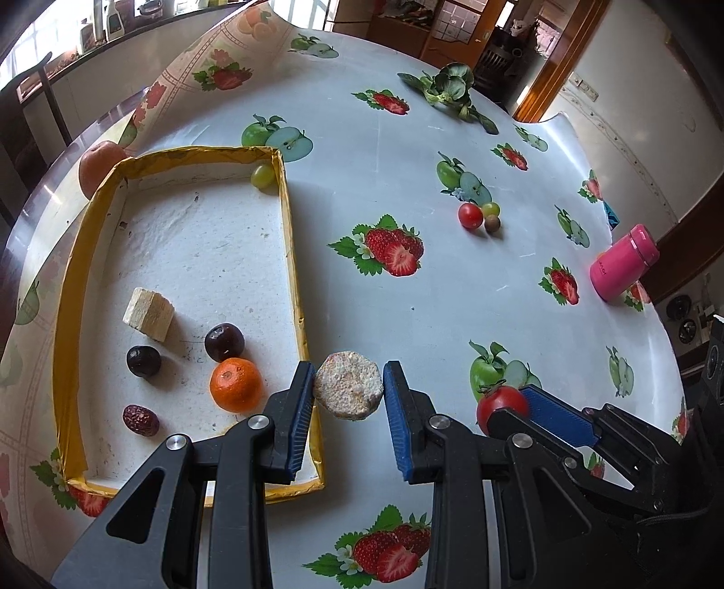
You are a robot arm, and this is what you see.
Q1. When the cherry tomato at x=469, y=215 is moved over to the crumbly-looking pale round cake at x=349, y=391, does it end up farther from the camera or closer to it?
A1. Closer.

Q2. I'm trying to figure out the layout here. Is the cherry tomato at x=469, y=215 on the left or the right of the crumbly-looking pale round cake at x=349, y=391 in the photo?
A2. Right.

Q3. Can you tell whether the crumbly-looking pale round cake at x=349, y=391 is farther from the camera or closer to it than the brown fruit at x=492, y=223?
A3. Closer.

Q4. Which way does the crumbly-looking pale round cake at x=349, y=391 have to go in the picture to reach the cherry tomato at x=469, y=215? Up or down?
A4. Up.

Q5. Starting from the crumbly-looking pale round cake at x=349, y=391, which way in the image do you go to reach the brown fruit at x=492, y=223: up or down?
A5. Up.

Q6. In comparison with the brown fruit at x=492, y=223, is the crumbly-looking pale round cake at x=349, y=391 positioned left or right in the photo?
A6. Left.

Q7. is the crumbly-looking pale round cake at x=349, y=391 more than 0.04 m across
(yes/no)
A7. No.

